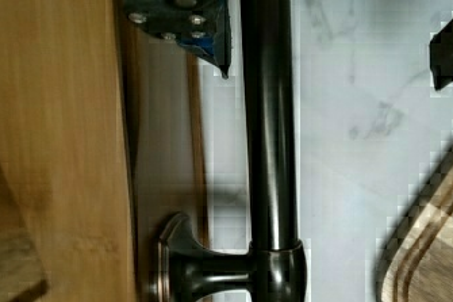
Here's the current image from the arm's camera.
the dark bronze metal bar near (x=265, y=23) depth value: 6.7 inches
